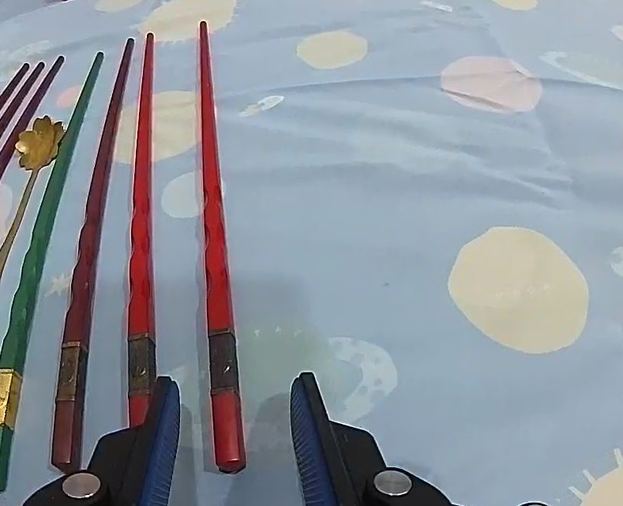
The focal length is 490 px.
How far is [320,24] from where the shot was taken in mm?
247

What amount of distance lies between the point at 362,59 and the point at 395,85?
0.027 m

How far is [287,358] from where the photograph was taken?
0.137m

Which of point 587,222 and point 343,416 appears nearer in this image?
point 343,416

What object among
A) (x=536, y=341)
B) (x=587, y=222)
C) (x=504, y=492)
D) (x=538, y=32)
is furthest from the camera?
(x=538, y=32)

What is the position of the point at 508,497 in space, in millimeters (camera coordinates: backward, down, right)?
(-109, 62, 54)

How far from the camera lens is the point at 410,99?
0.202 m

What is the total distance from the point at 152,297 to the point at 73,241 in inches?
1.86

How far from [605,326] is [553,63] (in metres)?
0.147

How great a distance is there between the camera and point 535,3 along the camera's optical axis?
259mm

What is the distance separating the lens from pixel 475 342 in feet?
0.445

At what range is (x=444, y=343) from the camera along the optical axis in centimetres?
13.6

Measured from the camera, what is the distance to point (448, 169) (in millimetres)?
176

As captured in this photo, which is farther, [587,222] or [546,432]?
[587,222]

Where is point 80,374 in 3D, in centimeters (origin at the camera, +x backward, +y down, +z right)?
(-13.4, 3.7, -7.0)

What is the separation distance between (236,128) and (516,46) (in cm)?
15.4

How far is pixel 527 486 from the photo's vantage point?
11.0cm

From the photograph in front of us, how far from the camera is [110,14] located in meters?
0.293

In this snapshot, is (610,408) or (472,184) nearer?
(610,408)

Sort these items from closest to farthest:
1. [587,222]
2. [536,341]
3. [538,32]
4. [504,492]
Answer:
[504,492]
[536,341]
[587,222]
[538,32]

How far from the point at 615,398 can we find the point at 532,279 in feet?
0.153

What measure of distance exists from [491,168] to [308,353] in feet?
0.325

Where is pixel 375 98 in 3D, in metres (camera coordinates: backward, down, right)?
(-0.204, -0.066, 0.029)
